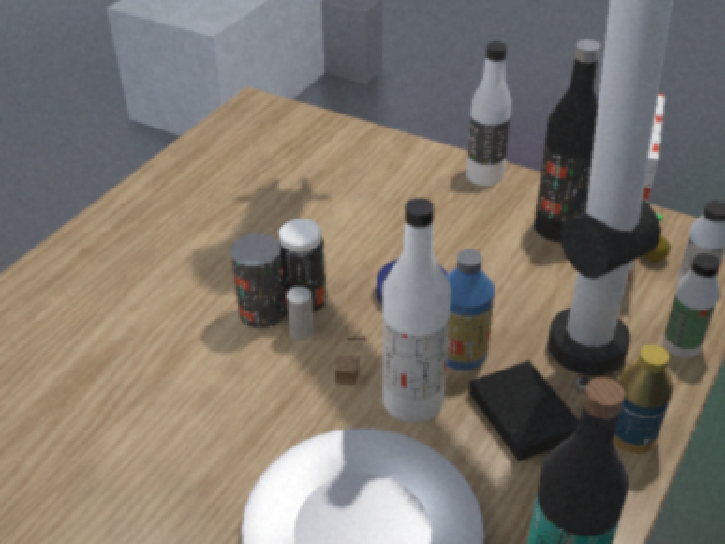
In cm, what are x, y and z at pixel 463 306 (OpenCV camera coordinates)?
(12.1, 4.2, 111.0)

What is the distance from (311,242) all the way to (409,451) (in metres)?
0.297

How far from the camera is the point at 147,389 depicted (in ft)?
3.816

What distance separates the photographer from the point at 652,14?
2.923ft

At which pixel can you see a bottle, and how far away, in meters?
[692, 306], 1.143 meters

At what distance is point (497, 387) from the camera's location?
1129 mm

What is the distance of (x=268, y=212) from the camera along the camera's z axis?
4.729 feet

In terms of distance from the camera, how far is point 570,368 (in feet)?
3.852

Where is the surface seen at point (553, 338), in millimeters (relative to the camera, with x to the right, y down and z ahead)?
(243, 85, 1181)

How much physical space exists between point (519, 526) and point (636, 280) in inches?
17.84

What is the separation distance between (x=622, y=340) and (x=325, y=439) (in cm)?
39.9

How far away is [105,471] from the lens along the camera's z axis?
1066 millimetres

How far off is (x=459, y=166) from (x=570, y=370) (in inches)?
18.70

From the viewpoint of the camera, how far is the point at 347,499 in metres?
1.031

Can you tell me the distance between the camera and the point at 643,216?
1.061 m

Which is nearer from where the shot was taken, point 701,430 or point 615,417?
point 615,417
